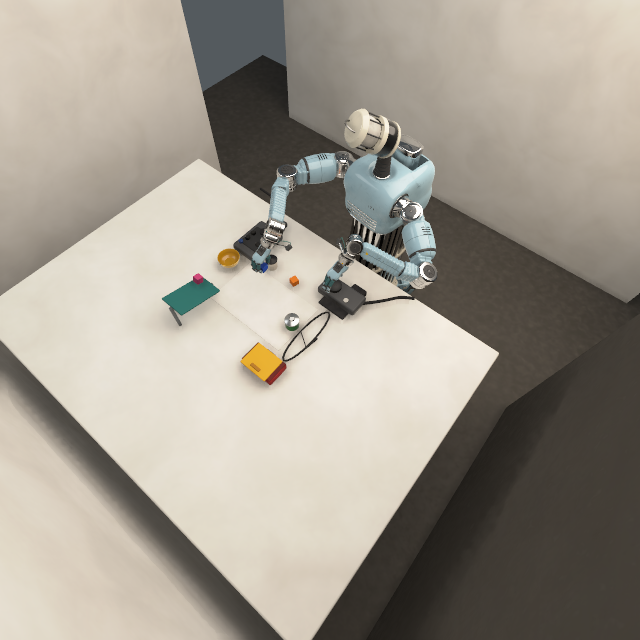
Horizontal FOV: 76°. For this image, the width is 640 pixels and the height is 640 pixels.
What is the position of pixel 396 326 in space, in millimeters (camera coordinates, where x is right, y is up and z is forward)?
(359, -30, 1907)

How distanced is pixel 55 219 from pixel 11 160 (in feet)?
1.381

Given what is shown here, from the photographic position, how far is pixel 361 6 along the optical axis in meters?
2.669

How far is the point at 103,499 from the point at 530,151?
2.984 metres

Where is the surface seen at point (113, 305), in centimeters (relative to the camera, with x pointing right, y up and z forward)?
(-97.9, 6.9, 192.9)

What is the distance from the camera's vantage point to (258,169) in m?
3.485

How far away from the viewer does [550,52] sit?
2179 millimetres

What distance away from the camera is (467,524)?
1.697 m

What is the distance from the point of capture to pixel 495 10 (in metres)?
2.210

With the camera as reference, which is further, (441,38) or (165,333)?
(441,38)

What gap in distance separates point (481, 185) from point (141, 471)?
2.847m

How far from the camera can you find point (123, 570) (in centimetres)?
112.7

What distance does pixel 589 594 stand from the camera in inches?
30.17

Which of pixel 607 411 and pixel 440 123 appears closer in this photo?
pixel 607 411

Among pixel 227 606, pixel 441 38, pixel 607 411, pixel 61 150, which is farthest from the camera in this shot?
pixel 441 38

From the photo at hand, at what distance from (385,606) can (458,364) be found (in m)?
1.265

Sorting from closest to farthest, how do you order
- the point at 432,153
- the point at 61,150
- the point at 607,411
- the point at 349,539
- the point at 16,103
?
the point at 607,411 → the point at 349,539 → the point at 16,103 → the point at 61,150 → the point at 432,153

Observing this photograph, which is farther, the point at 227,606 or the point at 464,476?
the point at 464,476

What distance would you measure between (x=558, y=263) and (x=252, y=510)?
2.782 meters

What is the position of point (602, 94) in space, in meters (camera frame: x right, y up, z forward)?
(1.499, 1.196, 2.158)

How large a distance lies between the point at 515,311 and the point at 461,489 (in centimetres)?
132.7

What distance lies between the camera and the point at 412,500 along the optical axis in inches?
88.37

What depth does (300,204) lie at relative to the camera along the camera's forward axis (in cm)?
329.9
